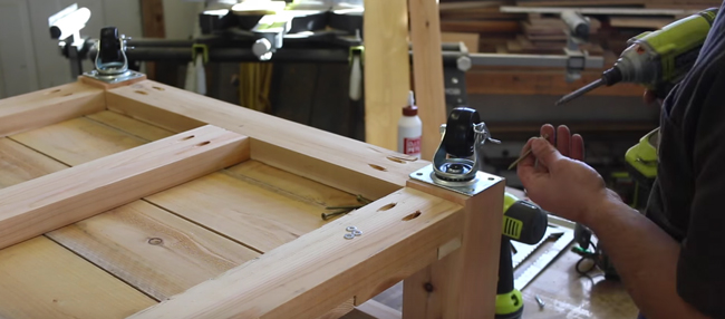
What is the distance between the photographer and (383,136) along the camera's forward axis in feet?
7.41

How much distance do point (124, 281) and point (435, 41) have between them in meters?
1.64

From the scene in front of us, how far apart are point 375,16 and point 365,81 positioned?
0.77 ft

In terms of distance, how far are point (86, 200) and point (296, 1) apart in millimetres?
1725

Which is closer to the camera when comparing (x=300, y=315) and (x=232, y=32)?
(x=300, y=315)

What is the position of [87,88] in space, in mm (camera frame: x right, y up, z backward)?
(-570, 147, -1431)

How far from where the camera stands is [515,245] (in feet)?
4.96

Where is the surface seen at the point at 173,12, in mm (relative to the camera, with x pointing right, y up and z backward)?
(-936, 726, -3418)

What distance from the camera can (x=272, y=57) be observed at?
2.38 metres

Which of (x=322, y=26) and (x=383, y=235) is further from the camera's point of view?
(x=322, y=26)

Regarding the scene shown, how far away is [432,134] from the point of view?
230cm

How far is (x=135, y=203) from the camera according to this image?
1.03 meters

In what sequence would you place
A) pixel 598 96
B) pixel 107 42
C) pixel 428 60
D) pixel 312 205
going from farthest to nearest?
1. pixel 598 96
2. pixel 428 60
3. pixel 107 42
4. pixel 312 205

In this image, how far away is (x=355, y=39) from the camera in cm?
239

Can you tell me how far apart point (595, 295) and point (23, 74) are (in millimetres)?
2668

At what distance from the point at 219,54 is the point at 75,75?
0.58m

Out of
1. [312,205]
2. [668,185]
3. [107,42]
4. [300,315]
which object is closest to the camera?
[300,315]

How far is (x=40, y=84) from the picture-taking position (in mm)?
3115

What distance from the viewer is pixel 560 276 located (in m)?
1.39

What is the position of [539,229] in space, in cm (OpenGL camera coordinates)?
(28, -11, -110)

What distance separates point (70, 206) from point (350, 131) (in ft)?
6.46

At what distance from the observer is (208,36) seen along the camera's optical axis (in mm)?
2451
